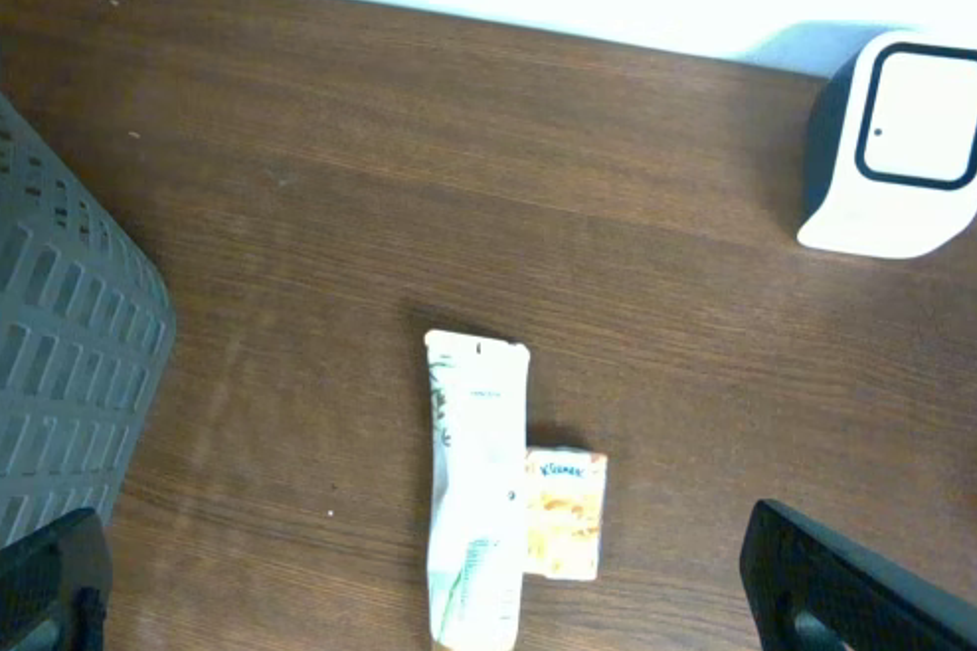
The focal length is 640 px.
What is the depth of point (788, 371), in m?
0.436
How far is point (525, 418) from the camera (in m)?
0.416
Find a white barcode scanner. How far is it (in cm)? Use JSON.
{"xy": [906, 111], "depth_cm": 39.9}
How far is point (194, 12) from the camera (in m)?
0.531
